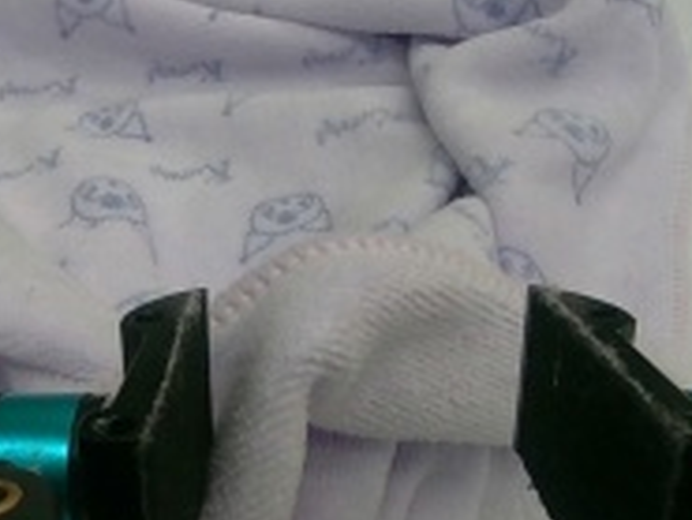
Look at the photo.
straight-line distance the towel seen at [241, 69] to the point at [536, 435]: 7.4 in.
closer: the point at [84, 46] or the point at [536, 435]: The point at [536, 435].
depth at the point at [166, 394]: 3.1 in.
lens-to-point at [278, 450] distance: 4.0 in.
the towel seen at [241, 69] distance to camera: 10.2 in.
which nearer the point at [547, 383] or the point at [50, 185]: The point at [547, 383].
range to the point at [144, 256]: 7.9 in.
